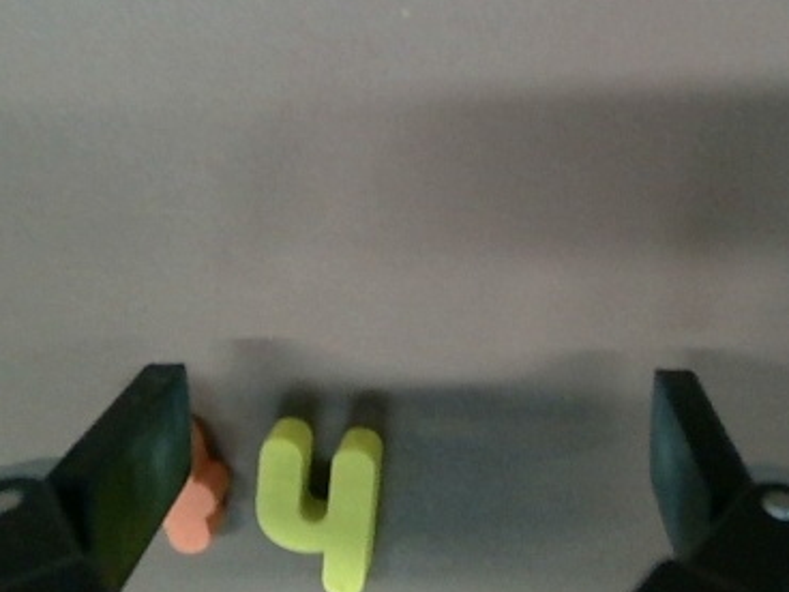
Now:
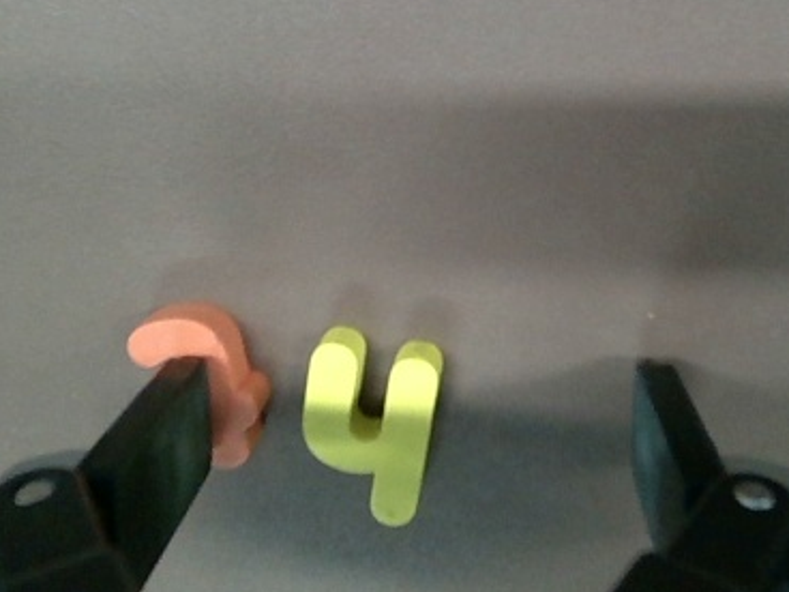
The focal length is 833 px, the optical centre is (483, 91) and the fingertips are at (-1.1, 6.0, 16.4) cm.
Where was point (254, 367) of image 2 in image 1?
[213, 453]
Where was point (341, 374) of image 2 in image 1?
[289, 467]
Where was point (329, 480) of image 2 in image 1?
[285, 560]
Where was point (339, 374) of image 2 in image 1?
[287, 467]
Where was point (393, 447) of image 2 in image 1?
[339, 528]
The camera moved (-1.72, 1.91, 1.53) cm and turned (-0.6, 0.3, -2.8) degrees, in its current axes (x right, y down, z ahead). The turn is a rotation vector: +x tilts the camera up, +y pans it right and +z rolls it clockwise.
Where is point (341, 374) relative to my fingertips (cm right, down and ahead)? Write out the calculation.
In image 1: (289, 467)
Lens distortion: small
With the camera's turn undone = (289, 467) rotated by (0.6, -0.3, 2.8) degrees = (267, 447)
Shift in x = 267 - 341 = -74 px
Pixels from centre = 267 - 483 = -216 px
Depth = (focal length × move right - pixels from centre × move ahead) / shift = (833 × (-1.72) - (-216) × 1.53) / (-74) = (-1432.76 - (-330.48)) / (-74) = -1102.28 / (-74) = 14.9 cm
Right of the camera = (x - centre x) × depth / focal length = (341 - 483) × 14.9 / 833 = -2.5 cm
Down from the camera = (y - centre y) × depth / focal length = (374 - 91) × 14.9 / 833 = 5.1 cm
Offset = (right, down, depth) - fingertips = (-2.5, 5.1, 14.9) - (-1.1, 6.0, 16.4) = (-1.4, -0.9, -1.5) cm
Would the fingertips close on that exact spot? maybe
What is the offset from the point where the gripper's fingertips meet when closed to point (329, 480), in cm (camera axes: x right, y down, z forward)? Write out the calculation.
In image 1: (285, 560)
Lens distortion: small
With the camera's turn undone = (285, 560) rotated by (0.6, -0.3, 2.8) degrees = (259, 539)
Shift in x = 259 - 329 = -70 px
Pixels from centre = 259 - 483 = -224 px
Depth = (focal length × move right - pixels from centre × move ahead) / shift = (833 × (-1.72) - (-224) × 1.53) / (-70) = (-1432.76 - (-342.72)) / (-70) = -1090.04 / (-70) = 15.6 cm
Right of the camera = (x - centre x) × depth / focal length = (329 - 483) × 15.6 / 833 = -2.9 cm
Down from the camera = (y - centre y) × depth / focal length = (480 - 91) × 15.6 / 833 = 7.3 cm
Offset = (right, down, depth) - fingertips = (-2.9, 7.3, 15.6) - (-1.1, 6.0, 16.4) = (-1.8, 1.3, -0.8) cm
Would the fingertips close on that exact spot? maybe
